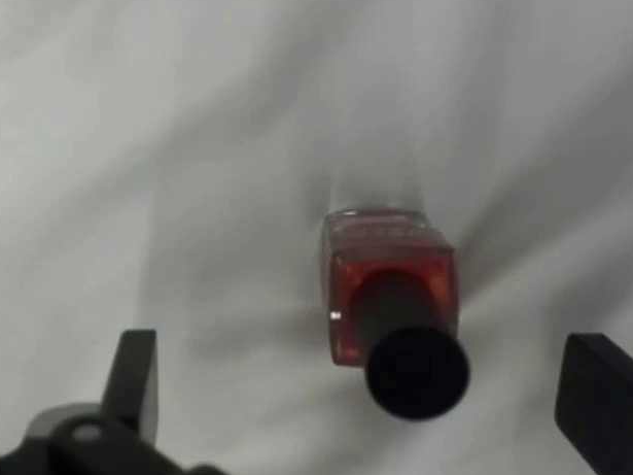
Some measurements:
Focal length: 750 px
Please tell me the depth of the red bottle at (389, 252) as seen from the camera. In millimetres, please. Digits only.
164
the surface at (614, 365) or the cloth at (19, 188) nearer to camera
surface at (614, 365)
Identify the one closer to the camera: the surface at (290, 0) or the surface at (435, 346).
surface at (435, 346)
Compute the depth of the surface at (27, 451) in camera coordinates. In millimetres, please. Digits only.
113
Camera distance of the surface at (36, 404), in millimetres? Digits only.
214
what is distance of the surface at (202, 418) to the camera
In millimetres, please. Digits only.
215
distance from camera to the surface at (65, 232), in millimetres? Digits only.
204
